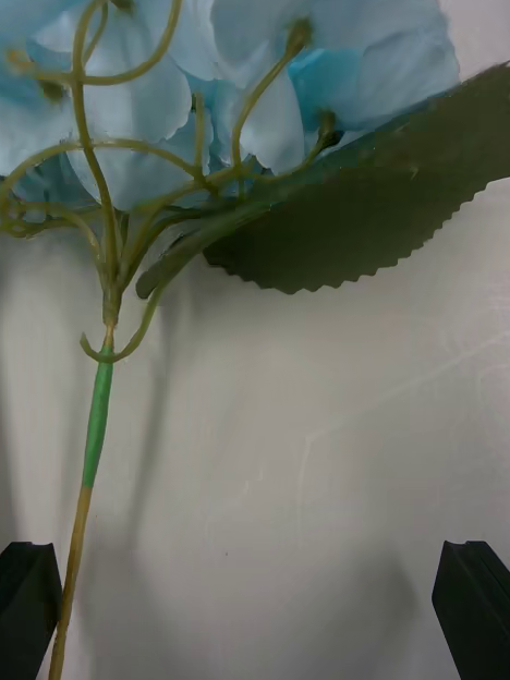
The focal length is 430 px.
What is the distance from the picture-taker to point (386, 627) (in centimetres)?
11.6

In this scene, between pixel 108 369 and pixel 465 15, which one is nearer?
pixel 108 369

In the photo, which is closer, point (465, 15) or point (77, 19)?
point (77, 19)

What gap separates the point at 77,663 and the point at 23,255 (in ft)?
0.404

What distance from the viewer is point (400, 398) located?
13.0 centimetres

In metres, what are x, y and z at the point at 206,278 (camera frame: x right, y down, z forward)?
(-0.016, -0.020, 0.139)

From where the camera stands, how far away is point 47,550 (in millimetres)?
99

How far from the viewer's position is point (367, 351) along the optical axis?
0.133 m

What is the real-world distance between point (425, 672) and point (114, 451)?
0.105m

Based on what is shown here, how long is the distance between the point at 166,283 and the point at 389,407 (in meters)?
0.079

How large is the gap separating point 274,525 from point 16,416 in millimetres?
84

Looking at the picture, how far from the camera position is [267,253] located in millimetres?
139

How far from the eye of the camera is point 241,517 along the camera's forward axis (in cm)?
12.3

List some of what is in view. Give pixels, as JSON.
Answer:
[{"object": "blue flower", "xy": [267, 94]}]

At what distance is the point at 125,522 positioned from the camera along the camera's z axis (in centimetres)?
12.3

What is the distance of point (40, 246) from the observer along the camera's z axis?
141mm

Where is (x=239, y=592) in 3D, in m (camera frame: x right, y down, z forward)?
(-0.004, 0.071, 0.119)

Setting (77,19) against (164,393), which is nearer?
(77,19)
